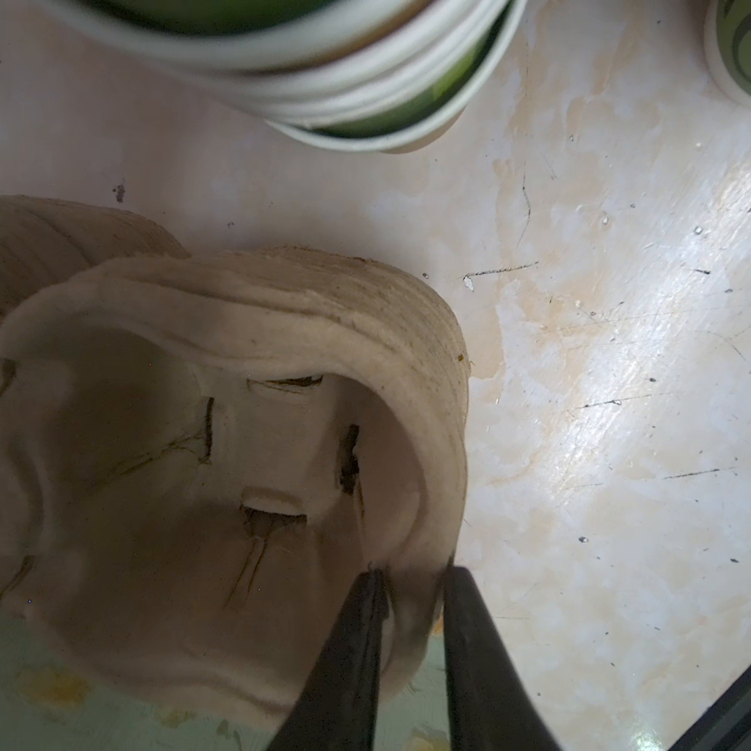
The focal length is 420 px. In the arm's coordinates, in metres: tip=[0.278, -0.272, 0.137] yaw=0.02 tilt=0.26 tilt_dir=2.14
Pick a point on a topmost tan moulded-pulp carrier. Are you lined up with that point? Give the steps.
Topmost tan moulded-pulp carrier: at (256, 313)
Where the gripper would land: (406, 598)
Offset right in the picture: about -0.027 m
Offset up in the picture: about 0.062 m
Picture right, in the arm's axes = (cos(yaw), sin(yaw)) = (cos(0.02), sin(0.02)) = (1.000, 0.020)
Picture up, in the arm's axes = (-sin(yaw), cos(yaw)) = (-0.020, 1.000)
Move = offset right * picture right + offset up * picture up = -0.027 * (1.000, 0.020) + 0.062 * (-0.020, 1.000) = (-0.028, 0.061) m
New position = tip + move = (0.278, -0.272) + (-0.028, 0.061) = (0.250, -0.211) m
Distance to move = sqrt((-0.028)^2 + 0.061^2) = 0.067 m
Lined up (within 0.02 m)? 0.067 >= 0.02, so no
